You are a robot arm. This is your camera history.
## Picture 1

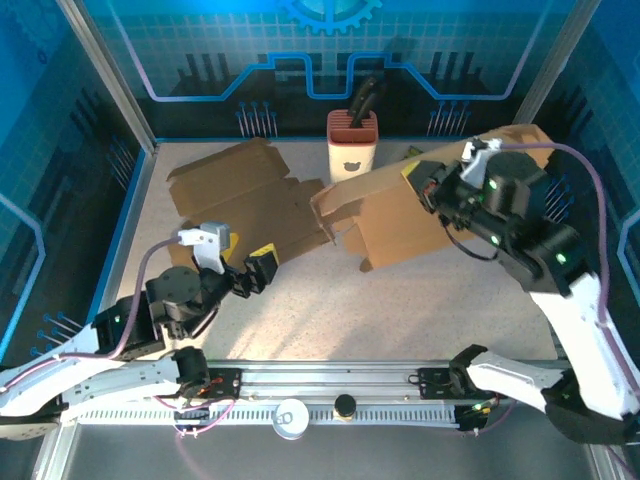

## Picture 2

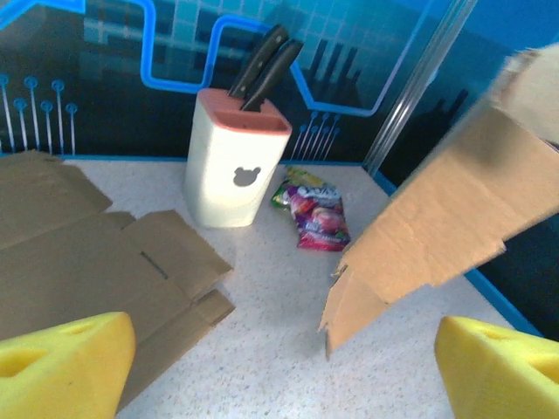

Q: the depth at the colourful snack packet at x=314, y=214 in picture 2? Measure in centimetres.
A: Approximately 65.4 cm
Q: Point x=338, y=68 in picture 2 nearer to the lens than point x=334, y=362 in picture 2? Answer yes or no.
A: No
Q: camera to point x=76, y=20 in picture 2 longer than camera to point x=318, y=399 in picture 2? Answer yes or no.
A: Yes
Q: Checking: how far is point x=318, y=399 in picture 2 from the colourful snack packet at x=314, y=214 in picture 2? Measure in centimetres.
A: Approximately 32.4 cm
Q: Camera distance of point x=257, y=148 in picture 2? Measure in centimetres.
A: Approximately 51.2 cm
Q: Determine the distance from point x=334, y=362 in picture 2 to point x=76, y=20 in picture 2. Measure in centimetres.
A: Approximately 64.0 cm
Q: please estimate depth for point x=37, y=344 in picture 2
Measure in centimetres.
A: Approximately 7.2 cm
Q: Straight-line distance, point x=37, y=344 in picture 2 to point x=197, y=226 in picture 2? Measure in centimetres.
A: Approximately 53.1 cm
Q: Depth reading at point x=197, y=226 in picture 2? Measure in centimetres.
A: Approximately 59.5 cm
